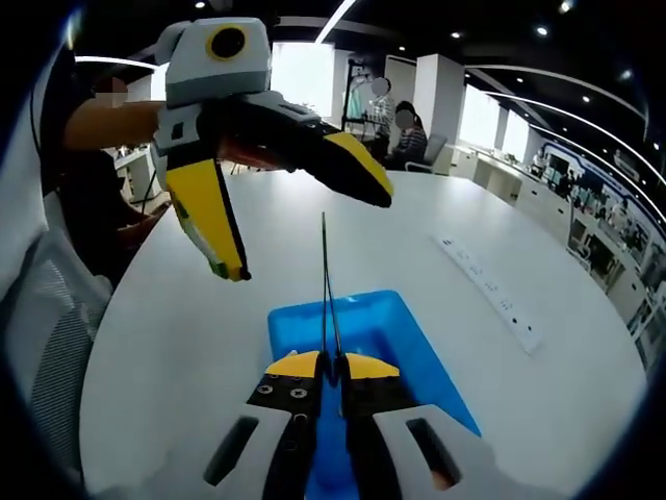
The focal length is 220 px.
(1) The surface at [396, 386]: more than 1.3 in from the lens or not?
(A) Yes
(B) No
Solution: (A)
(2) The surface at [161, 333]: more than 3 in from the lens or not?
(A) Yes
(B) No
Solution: (A)
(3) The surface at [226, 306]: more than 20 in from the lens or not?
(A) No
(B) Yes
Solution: (A)
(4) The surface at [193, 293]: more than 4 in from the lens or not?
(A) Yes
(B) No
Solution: (A)
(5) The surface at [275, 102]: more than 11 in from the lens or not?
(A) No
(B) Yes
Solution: (A)
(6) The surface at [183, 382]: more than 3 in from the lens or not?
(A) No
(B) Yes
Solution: (B)
